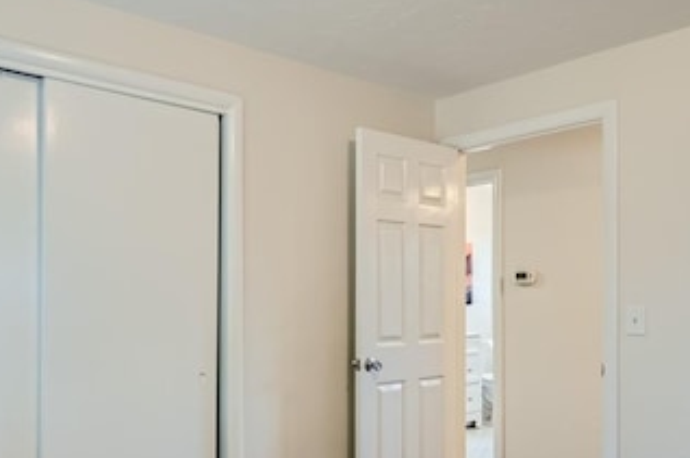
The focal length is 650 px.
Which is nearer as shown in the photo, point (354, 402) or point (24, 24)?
point (24, 24)

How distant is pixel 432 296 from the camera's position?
11.2 feet

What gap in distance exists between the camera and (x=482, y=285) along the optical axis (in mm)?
6407

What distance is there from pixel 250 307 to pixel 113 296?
624 millimetres

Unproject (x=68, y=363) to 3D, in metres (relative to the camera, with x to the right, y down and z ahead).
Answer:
(-1.00, 0.48, 2.17)

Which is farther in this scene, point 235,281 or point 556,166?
point 556,166

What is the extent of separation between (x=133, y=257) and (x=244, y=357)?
647mm

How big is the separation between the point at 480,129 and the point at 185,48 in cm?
162

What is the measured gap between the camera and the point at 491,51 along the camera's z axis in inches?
120

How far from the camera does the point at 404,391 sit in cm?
317

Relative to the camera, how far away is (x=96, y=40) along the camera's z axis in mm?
2337

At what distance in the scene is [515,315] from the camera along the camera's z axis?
462cm

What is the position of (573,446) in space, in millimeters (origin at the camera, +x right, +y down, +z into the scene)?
(1384, 1369, 4226)

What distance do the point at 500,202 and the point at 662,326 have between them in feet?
6.55

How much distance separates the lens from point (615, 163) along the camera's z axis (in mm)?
3070

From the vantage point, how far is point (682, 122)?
9.55ft

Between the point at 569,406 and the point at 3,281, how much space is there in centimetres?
352

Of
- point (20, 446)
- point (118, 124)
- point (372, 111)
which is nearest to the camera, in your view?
point (20, 446)

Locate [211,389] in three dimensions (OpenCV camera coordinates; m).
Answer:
(-0.57, 0.68, 2.62)

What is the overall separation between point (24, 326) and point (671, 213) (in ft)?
8.37

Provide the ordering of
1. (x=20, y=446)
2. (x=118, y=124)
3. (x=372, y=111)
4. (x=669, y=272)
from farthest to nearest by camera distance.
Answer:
(x=372, y=111) → (x=669, y=272) → (x=118, y=124) → (x=20, y=446)

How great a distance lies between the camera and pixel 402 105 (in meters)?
3.58

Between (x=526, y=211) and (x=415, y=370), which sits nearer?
(x=415, y=370)
